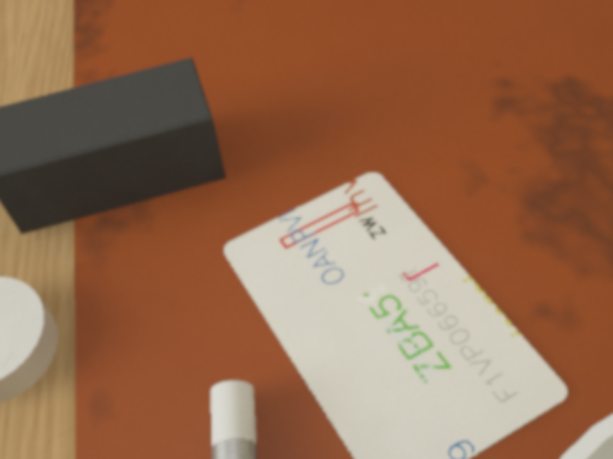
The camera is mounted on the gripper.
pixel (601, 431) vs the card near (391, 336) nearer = Pixel (601, 431)
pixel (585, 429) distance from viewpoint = 16.6 centimeters
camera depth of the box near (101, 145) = 19.1 centimeters
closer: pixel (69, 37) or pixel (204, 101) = Pixel (204, 101)
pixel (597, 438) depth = 13.0 centimeters
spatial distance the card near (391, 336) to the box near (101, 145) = 9.5 centimeters
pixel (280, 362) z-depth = 18.0 centimeters
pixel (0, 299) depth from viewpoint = 18.4 centimeters
